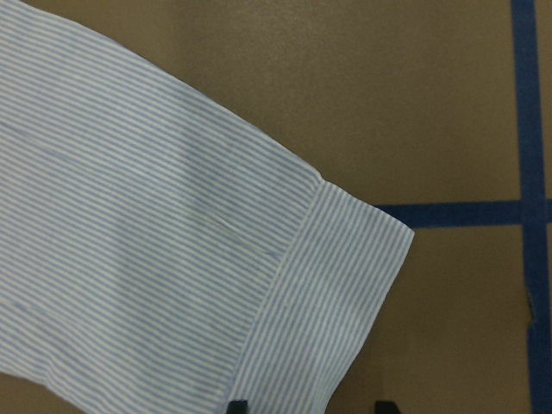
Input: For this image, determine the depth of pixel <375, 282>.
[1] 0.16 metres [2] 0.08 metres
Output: [1] 0.16 metres
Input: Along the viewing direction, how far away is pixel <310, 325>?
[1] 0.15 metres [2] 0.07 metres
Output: [1] 0.15 metres
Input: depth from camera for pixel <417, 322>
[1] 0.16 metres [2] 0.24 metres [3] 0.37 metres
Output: [1] 0.16 metres
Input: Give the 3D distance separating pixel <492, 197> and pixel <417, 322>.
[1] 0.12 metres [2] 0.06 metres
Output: [2] 0.06 metres
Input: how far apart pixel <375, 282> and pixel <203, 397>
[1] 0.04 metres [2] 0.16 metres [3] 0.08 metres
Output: [3] 0.08 metres
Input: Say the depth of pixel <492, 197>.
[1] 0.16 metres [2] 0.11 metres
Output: [1] 0.16 metres
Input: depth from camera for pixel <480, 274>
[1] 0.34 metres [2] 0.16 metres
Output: [2] 0.16 metres
